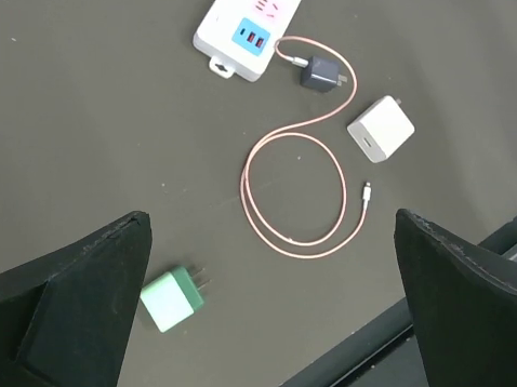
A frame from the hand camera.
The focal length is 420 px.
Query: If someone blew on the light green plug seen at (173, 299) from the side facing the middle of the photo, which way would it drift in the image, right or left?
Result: left
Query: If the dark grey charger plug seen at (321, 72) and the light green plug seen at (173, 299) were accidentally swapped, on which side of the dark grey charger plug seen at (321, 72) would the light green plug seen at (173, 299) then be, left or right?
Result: right
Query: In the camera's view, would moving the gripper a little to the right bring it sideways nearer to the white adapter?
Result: yes
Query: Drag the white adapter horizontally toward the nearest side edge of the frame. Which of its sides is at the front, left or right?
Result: right
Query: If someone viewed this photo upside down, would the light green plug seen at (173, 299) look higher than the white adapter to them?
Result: yes
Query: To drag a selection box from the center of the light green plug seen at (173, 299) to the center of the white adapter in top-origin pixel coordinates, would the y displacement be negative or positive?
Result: negative
